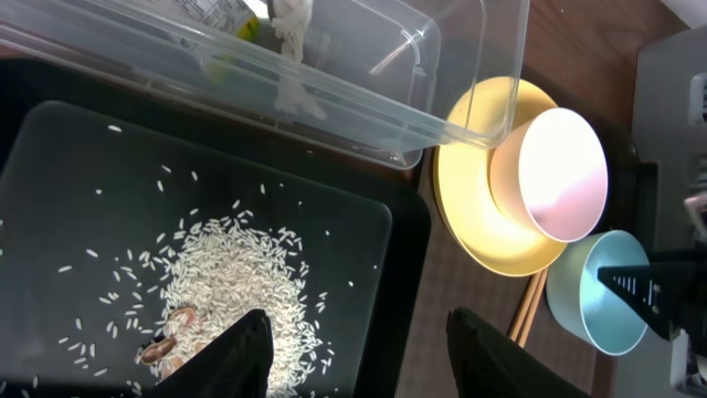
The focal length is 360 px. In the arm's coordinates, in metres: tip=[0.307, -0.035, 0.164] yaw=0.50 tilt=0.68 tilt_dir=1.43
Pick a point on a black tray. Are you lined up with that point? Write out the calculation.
Black tray: at (35, 83)
Going straight down, the gripper lands at: (248, 263)
Error right in the image ≈ -0.116 m
Error up in the image ≈ 0.100 m
Image right, in the arm's axes = (cos(yaw), sin(yaw)) = (cos(0.50), sin(0.50)) = (0.878, 0.479)
Image up, in the arm's axes = (-sin(yaw), cos(yaw)) = (-0.479, 0.878)
Move = error right × image right + error up × image up = -0.116 × (0.878, 0.479) + 0.100 × (-0.479, 0.878) = (-0.150, 0.032) m
New position = tip + move = (0.307, -0.035) + (-0.150, 0.032) = (0.157, -0.003) m
Length of the move = √((-0.150)² + 0.032²) = 0.153 m
Lined up (within 0.02 m)? 0.153 ≥ 0.02, so no
